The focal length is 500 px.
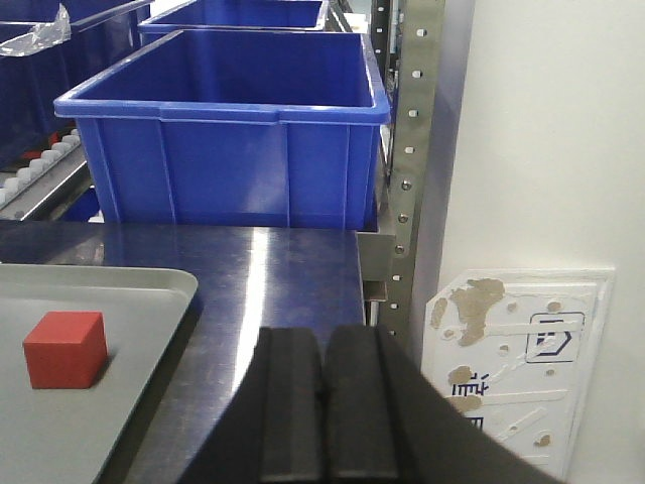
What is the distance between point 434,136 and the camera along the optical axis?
827 millimetres

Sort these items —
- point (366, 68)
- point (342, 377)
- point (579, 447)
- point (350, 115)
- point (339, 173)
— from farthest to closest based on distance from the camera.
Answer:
point (579, 447) → point (366, 68) → point (339, 173) → point (350, 115) → point (342, 377)

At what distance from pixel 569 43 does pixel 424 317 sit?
17.77 inches

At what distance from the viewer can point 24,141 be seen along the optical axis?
813 millimetres

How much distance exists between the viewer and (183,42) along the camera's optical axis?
877 mm

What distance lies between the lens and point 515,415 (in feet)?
2.909

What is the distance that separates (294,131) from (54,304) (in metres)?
0.267

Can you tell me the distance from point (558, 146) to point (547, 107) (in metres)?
0.061

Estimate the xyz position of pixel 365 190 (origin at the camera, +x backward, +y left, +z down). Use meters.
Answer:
(-0.553, -0.049, -0.039)

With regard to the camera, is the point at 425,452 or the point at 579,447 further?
the point at 579,447

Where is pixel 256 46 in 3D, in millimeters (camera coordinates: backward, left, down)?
(-890, 115, -316)

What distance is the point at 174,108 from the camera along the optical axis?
0.497 meters

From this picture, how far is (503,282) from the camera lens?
0.796 m

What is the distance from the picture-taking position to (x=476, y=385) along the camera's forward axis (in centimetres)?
85.9

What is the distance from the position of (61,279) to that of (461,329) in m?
0.608

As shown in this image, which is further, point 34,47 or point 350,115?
point 34,47

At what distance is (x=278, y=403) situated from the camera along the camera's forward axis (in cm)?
8.6

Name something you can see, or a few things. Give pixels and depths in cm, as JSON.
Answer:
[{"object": "worn label plate", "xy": [514, 353], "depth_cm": 83.9}, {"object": "red block", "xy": [67, 349], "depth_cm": 29.4}]
